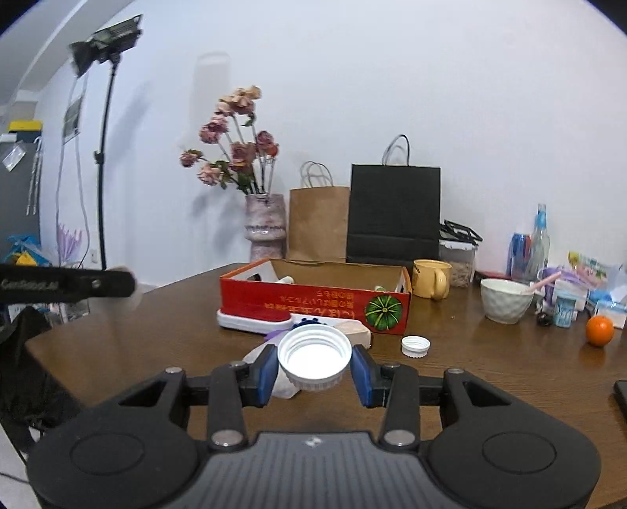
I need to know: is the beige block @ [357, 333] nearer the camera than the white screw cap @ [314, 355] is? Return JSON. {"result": false}
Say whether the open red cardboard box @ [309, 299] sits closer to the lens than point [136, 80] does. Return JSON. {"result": true}
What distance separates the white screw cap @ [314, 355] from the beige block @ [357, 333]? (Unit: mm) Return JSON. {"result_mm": 251}
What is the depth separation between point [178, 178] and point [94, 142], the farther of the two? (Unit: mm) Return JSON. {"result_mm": 218}
